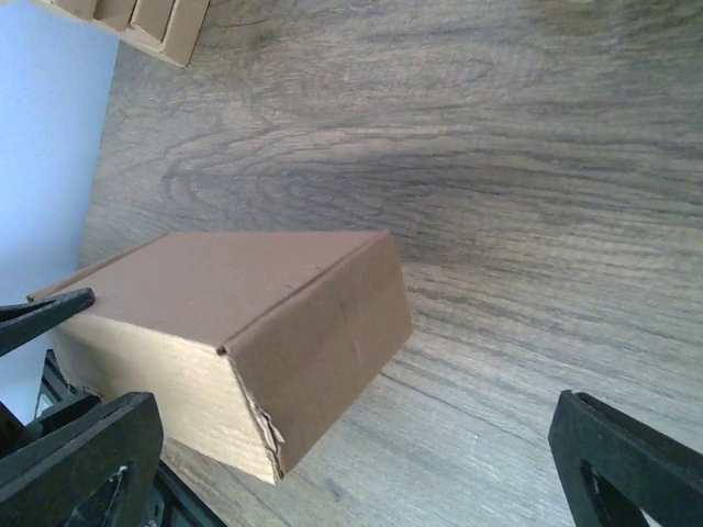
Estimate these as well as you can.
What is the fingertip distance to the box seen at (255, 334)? 46 mm.
